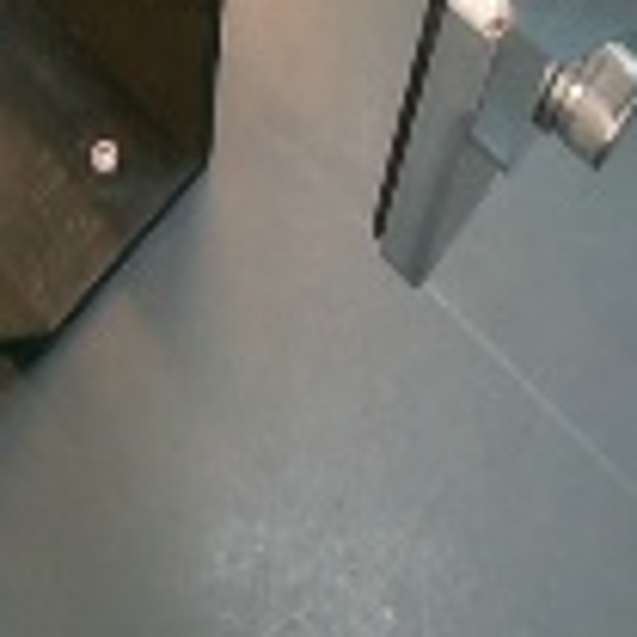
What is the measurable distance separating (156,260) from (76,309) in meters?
0.031

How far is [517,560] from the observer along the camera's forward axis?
30.8 centimetres

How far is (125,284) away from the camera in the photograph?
31.8 cm

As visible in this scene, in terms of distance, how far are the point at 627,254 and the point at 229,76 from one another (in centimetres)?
14.7

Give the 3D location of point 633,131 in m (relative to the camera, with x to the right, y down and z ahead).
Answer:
(0.115, -0.053, 0.374)

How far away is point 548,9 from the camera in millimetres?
104

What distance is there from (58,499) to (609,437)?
17.4 centimetres

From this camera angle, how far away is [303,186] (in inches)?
13.50

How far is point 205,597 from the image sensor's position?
28.7 cm

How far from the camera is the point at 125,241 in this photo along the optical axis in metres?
0.317

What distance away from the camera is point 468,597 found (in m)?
0.301

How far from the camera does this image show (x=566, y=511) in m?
0.316

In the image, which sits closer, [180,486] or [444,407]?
[180,486]

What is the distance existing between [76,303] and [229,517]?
71 millimetres

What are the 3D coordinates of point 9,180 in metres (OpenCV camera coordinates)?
(-0.106, -0.035, 0.317)

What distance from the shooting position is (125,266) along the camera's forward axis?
32.1cm

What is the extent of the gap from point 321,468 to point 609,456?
0.091m

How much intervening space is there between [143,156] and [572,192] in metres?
0.153

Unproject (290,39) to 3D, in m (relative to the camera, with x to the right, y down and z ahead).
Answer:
(-0.011, -0.081, 0.367)
